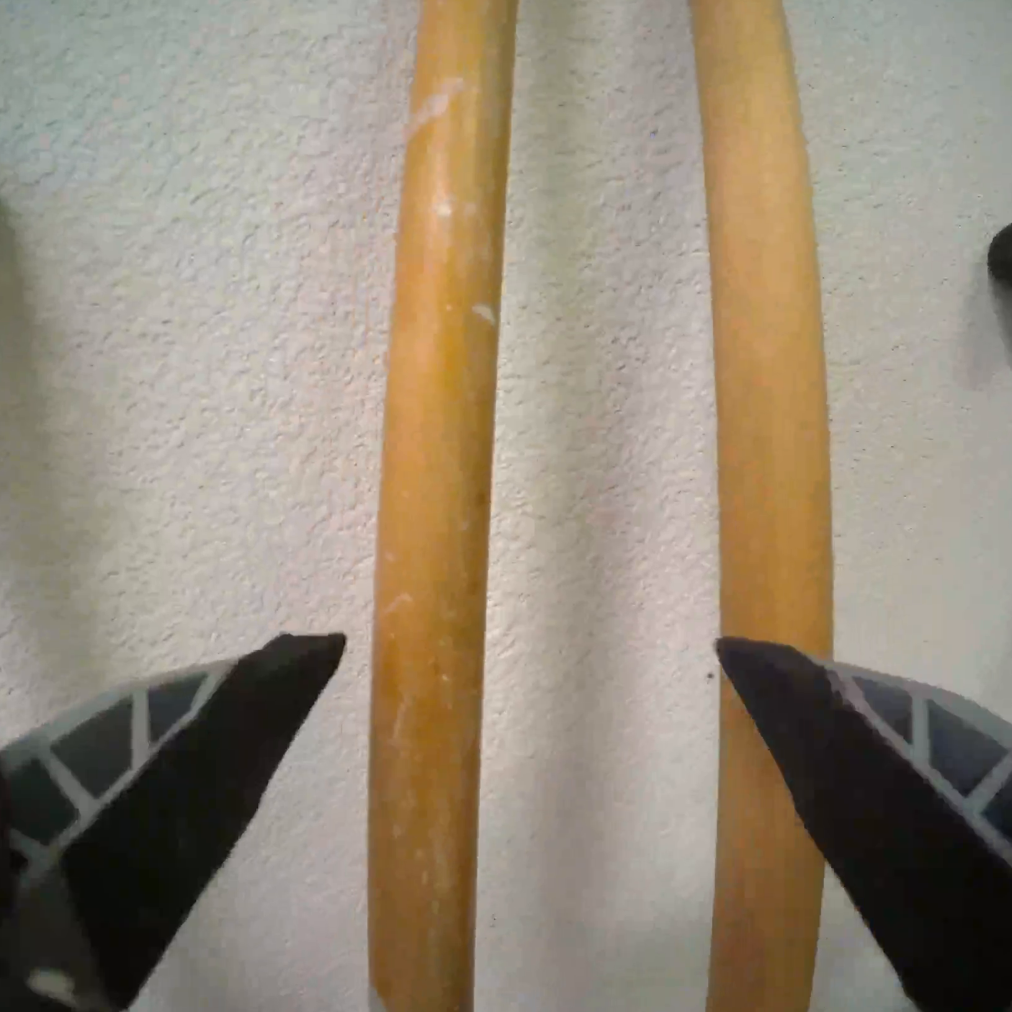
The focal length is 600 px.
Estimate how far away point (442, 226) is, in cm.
11.3
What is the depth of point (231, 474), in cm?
18.8
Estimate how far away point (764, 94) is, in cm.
15.8
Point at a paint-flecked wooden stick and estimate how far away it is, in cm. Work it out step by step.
Pixel: (428, 646)
Edge pixels: (381, 487), (489, 492)
Size in the image = √((489 − 381)² + (492 − 487)²) = 108 px
Physical size ≈ 2.0 cm
Distance from the camera = focal length × physical size ÷ size in the image = 600 × 2.0 ÷ 108 = 11.1 cm
